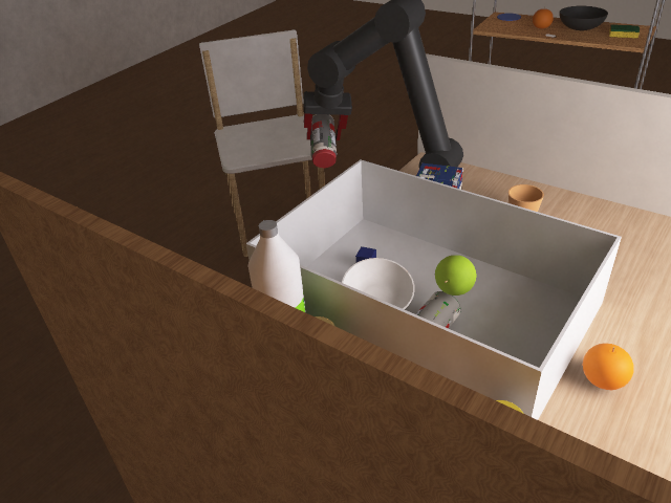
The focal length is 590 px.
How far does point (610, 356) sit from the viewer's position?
3.297ft

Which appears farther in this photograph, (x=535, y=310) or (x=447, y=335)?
(x=535, y=310)

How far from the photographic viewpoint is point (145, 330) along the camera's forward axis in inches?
26.78

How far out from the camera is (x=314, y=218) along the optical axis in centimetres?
132.5

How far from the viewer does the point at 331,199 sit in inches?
53.52

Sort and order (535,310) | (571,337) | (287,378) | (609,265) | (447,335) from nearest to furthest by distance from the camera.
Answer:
(287,378), (447,335), (571,337), (609,265), (535,310)

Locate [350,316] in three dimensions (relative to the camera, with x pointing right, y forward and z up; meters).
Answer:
(0.028, 1.083, -0.121)

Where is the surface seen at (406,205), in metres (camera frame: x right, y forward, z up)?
(0.168, 1.396, 0.108)

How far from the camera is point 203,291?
545mm

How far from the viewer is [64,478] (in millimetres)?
1831

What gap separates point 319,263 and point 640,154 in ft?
2.660

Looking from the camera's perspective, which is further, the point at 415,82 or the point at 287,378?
the point at 415,82

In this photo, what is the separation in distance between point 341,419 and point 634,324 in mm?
871

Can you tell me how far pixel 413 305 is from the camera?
124.0 centimetres

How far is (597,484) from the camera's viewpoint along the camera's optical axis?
1.215 ft

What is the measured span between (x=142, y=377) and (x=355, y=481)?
0.348 meters

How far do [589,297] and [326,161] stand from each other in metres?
0.833
